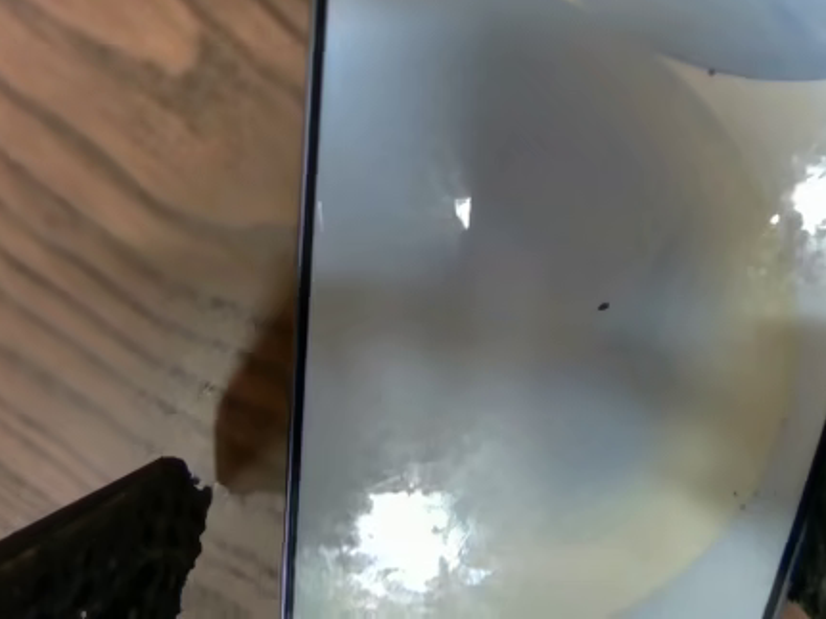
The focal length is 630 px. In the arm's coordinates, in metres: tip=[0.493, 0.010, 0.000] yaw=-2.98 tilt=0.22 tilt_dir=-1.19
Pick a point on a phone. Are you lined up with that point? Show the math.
Phone: at (625, 110)
Going straight down, the gripper lands at: (495, 495)
Offset right in the picture ≈ 0.015 m
Offset up in the picture ≈ 0.057 m
Picture right, in the arm's axes = (cos(yaw), sin(yaw)) = (cos(-2.98), sin(-2.98)) = (-0.987, -0.161)
Picture up, in the arm's axes = (-sin(yaw), cos(yaw)) = (0.161, -0.987)
Move = offset right × picture right + offset up × picture up = 0.015 × (-0.987, -0.161) + 0.057 × (0.161, -0.987) = (-0.006, -0.059) m
New position = tip + move = (0.493, 0.010) + (-0.006, -0.059) = (0.487, -0.049) m
Length of the move = √((-0.006)² + (-0.059)²) = 0.059 m
Lined up (within 0.02 m)? 0.059 ≥ 0.02, so no
